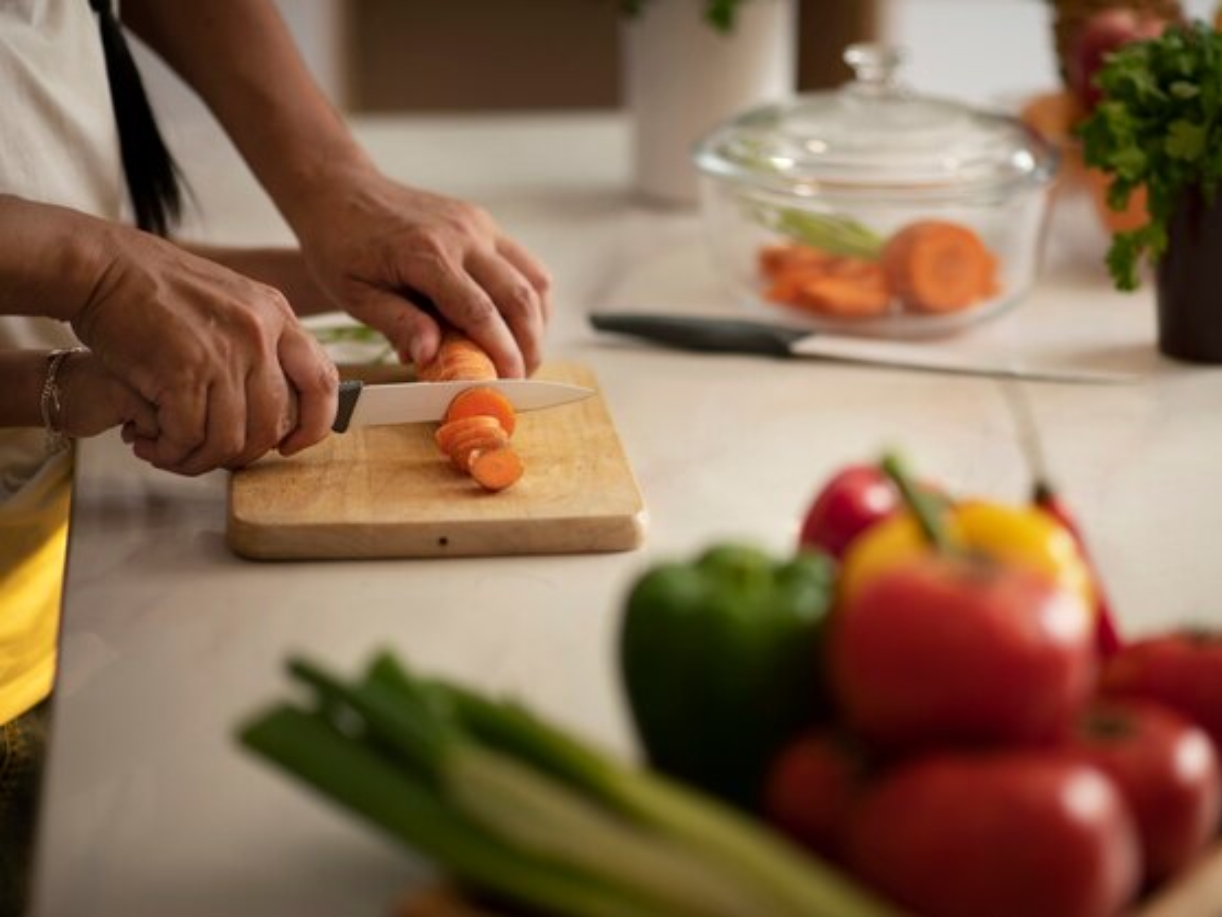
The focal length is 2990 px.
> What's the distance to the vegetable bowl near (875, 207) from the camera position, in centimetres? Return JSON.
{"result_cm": 166.4}
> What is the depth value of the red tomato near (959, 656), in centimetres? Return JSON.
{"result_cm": 99.4}
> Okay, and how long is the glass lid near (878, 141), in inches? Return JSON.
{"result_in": 7.8}
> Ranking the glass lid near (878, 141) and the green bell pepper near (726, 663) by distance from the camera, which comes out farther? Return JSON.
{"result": "glass lid"}
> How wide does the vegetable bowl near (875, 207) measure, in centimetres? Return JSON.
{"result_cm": 19.3}
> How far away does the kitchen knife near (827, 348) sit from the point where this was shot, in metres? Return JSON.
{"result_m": 1.623}
